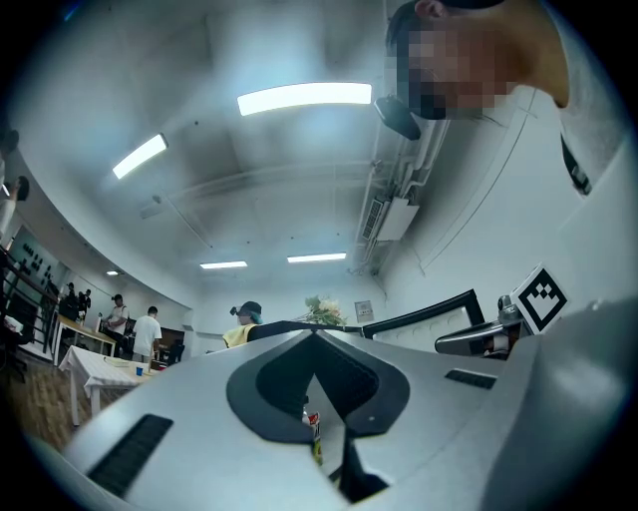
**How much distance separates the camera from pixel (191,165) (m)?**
1.852 meters

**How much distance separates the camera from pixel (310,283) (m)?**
4.294 meters

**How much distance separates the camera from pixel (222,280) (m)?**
4.310 meters

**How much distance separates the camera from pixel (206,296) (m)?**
4.040 meters

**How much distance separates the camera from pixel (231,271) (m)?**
4.231 meters

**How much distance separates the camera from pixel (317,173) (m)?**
2.255 meters

